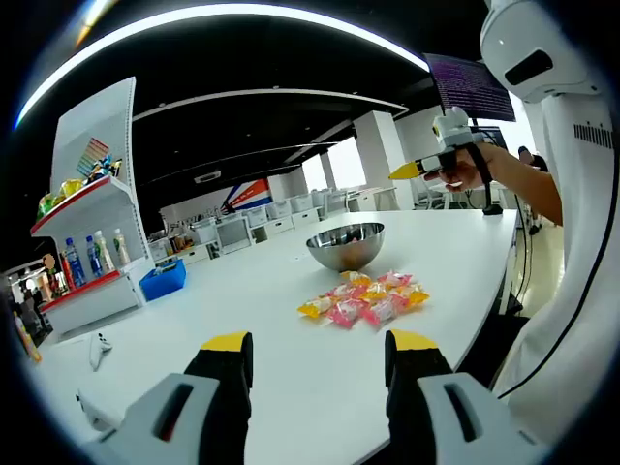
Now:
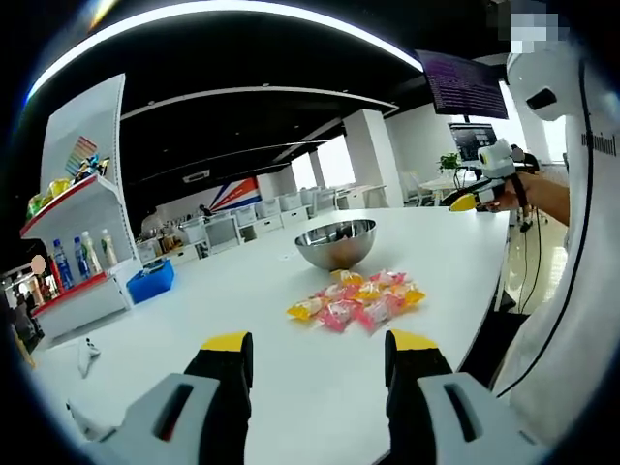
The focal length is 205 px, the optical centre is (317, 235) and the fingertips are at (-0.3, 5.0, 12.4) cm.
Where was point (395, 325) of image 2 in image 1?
[398, 324]
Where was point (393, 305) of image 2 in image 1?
[398, 304]
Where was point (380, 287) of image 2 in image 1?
[386, 287]
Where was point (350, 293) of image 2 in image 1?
[358, 292]
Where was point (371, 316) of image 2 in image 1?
[377, 315]
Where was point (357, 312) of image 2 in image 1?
[364, 311]
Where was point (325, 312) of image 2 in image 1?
[334, 310]
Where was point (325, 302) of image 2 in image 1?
[335, 301]
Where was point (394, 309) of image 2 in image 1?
[399, 308]
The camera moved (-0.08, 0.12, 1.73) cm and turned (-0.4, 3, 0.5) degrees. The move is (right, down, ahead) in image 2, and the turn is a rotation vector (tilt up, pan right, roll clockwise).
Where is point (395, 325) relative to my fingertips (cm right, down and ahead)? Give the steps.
In image 1: (398, 324)
Lens distortion: too large to triangulate
Depth by eye ≈ 24.9 cm
Right of the camera ≈ 10.8 cm
Down from the camera ≈ 12.3 cm
From the fingertips = (right, down, depth) - fingertips = (10.8, 12.3, 24.9) - (-0.3, 5.0, 12.4) = (11.1, 7.3, 12.5) cm
If I closed now, would that point be between the fingertips? no
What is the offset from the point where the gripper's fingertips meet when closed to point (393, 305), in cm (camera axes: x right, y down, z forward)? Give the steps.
In image 1: (398, 304)
Lens distortion: small
With the camera's turn undone = (398, 304) rotated by (0.4, -3, -0.5) degrees = (386, 300)
Disparity in x = 386 - 393 = -7 px, too small to triangulate
Depth by eye ≈ 26.6 cm
Right of the camera ≈ 10.9 cm
Down from the camera ≈ 9.9 cm
From the fingertips = (right, down, depth) - fingertips = (10.9, 9.9, 26.6) - (-0.3, 5.0, 12.4) = (11.2, 4.9, 14.2) cm
If I closed now, would that point be between the fingertips? no
